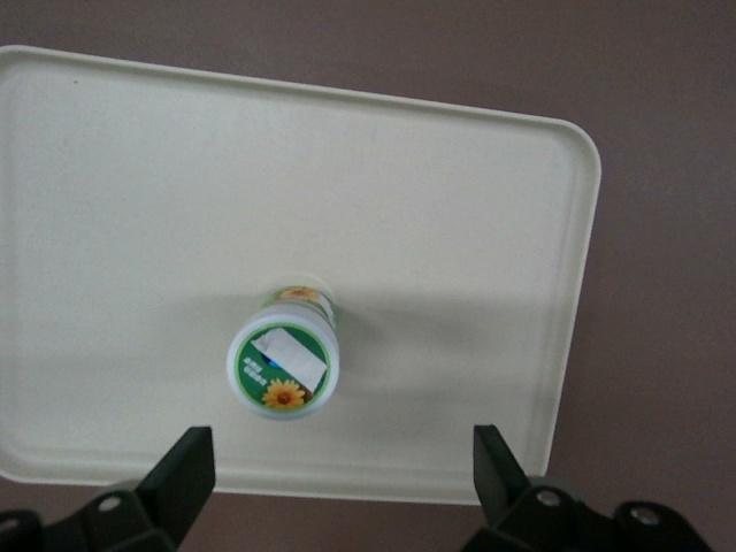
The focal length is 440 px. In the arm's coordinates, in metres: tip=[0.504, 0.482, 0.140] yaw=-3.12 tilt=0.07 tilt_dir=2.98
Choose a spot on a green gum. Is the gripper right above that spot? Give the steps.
Green gum: at (284, 362)
Spot straight below the gripper: (344, 325)
Gap right in the image ≈ -0.029 m
Gap up in the image ≈ 0.005 m, after correcting for the viewing angle (in raw pixels, the point is below the landing spot)
Image right, in the arm's axes = (cos(yaw), sin(yaw)) = (cos(-3.12), sin(-3.12)) = (-1.000, -0.022)
Image up, in the arm's axes = (-sin(yaw), cos(yaw)) = (0.022, -1.000)
Move = gap right × image right + gap up × image up = -0.029 × (-1.000, -0.022) + 0.005 × (0.022, -1.000) = (0.029, -0.004) m
New position = tip + move = (0.504, 0.482) + (0.029, -0.004) = (0.533, 0.478) m
Distance to move = √(0.029² + (-0.004)²) = 0.029 m
Lined up (within 0.02 m)? 0.029 ≥ 0.02, so no
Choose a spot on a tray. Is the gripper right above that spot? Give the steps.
Tray: at (482, 230)
Spot straight below the gripper: (344, 325)
Gap right in the image ≈ 0.094 m
Gap up in the image ≈ 0.061 m
Image right, in the arm's axes = (cos(yaw), sin(yaw)) = (cos(-3.12), sin(-3.12)) = (-1.000, -0.022)
Image up, in the arm's axes = (-sin(yaw), cos(yaw)) = (0.022, -1.000)
Move = gap right × image right + gap up × image up = 0.094 × (-1.000, -0.022) + 0.061 × (0.022, -1.000) = (-0.093, -0.063) m
New position = tip + move = (0.504, 0.482) + (-0.093, -0.063) = (0.411, 0.419) m
Distance to move = √((-0.093)² + (-0.063)²) = 0.112 m
Lined up (within 0.02 m)? 0.112 ≥ 0.02, so no
